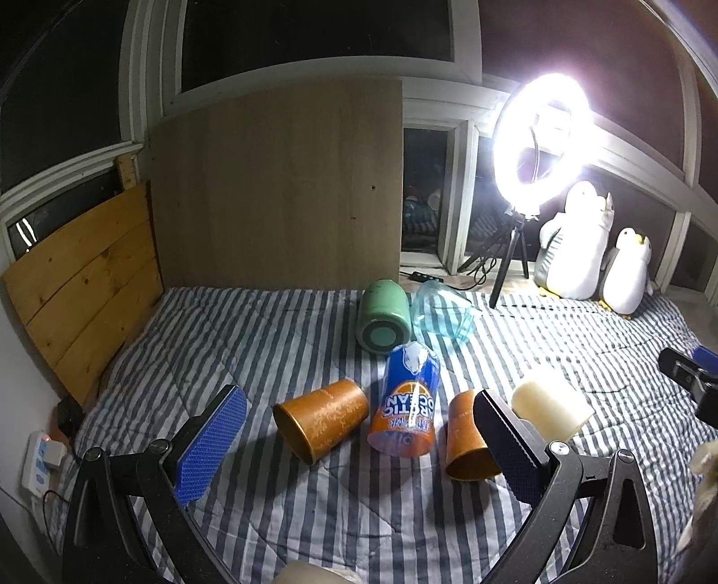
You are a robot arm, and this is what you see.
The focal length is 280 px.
Question: How wide is the green cup near (383, 321) where the fingers would close on it? Round it.
Answer: 8 cm

Question: Using depth, how far is the cream cup near (549, 406) from the orange cup near (321, 418)? Round it.
Answer: 25 cm

Question: Do you think the orange cup near (321, 418) or the green cup near (383, 321) is closer to the camera?
Answer: the orange cup

Question: What would the green cup near (383, 321) measure tip to tip? Round it.
Answer: 12 cm

Question: Estimate the camera's range to the cream cup near (549, 406). Round it.
Answer: 24 cm

